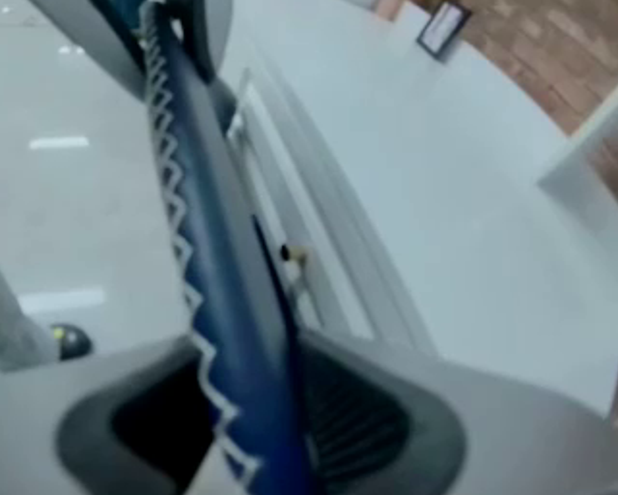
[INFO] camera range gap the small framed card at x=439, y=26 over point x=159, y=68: 50.0 cm.
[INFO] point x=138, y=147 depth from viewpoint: 98.1 cm.
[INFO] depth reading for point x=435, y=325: 19.4 cm.
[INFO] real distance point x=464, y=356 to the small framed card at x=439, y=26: 79.8 cm.
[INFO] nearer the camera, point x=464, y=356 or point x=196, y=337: Point x=196, y=337.
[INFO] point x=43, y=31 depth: 94.5 cm.
